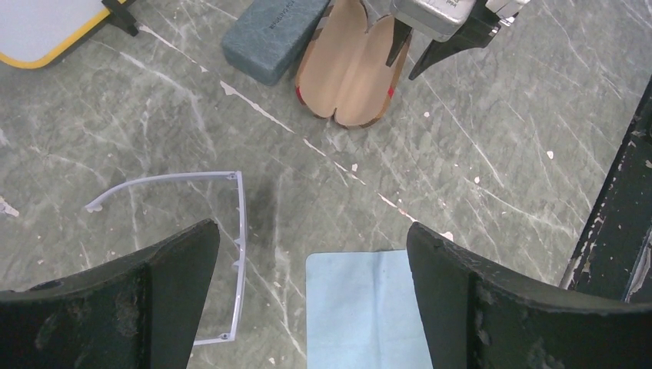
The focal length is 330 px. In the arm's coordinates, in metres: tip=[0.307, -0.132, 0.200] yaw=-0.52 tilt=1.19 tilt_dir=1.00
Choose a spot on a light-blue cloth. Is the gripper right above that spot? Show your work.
Light-blue cloth: at (363, 320)
Spot straight below the gripper: (294, 260)
Gap right in the image ≈ 0.068 m
Gap up in the image ≈ -0.057 m
Image right, in the arm's axes = (cos(yaw), sin(yaw)) = (cos(-0.52), sin(-0.52)) = (0.868, -0.497)
Image up, in the arm's axes = (-sin(yaw), cos(yaw)) = (0.497, 0.868)
Move = gap right * image right + gap up * image up = 0.068 * (0.868, -0.497) + (-0.057) * (0.497, 0.868) = (0.031, -0.083) m
Goal = tip + move = (0.307, -0.132) + (0.031, -0.083) = (0.338, -0.215) m
Length of the move = sqrt(0.031^2 + (-0.083)^2) = 0.089 m
Lined up (within 0.02 m)? 0.089 >= 0.02, so no
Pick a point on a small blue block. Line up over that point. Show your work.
Small blue block: at (265, 38)
Spot straight below the gripper: (294, 260)
Gap right in the image ≈ -0.040 m
Gap up in the image ≈ 0.224 m
Image right, in the arm's axes = (cos(yaw), sin(yaw)) = (cos(-0.52), sin(-0.52)) = (0.868, -0.497)
Image up, in the arm's axes = (-sin(yaw), cos(yaw)) = (0.497, 0.868)
Move = gap right * image right + gap up * image up = -0.040 * (0.868, -0.497) + 0.224 * (0.497, 0.868) = (0.077, 0.214) m
Goal = tip + move = (0.307, -0.132) + (0.077, 0.214) = (0.384, 0.082) m
Length of the move = sqrt(0.077^2 + 0.214^2) = 0.227 m
Lined up already (within 0.02 m)? 0.227 >= 0.02, so no
